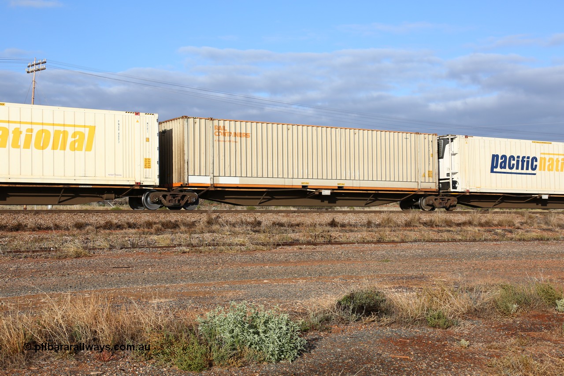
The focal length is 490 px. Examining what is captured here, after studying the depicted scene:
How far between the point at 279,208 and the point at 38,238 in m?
21.9

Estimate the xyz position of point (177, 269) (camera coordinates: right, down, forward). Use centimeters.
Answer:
(-195, 152, 906)

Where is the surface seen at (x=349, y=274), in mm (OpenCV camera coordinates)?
(1216, 1552, 8750)

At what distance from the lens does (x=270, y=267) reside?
9562 mm

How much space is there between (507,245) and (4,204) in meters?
15.7

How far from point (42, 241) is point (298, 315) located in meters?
9.06

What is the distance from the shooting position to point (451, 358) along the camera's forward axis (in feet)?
14.4

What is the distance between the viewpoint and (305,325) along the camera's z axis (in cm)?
515

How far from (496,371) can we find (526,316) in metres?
2.25

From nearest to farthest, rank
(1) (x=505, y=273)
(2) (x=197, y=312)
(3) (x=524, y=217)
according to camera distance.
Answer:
(2) (x=197, y=312) → (1) (x=505, y=273) → (3) (x=524, y=217)

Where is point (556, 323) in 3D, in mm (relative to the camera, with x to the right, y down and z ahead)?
(3134, 1546, 5562)

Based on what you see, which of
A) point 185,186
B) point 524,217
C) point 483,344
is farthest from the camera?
point 524,217

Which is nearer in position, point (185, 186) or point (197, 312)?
point (197, 312)

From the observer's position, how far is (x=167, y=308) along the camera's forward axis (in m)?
5.72

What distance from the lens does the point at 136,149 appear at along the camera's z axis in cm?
1702

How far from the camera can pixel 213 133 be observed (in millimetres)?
18031

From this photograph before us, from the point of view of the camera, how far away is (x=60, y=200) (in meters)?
16.6

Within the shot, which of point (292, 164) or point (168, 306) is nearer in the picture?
point (168, 306)

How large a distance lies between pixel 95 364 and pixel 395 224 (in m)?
15.5

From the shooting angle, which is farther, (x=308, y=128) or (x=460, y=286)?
(x=308, y=128)

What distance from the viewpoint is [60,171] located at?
15891mm

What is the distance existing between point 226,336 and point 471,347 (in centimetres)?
235

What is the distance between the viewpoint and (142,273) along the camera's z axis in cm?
855
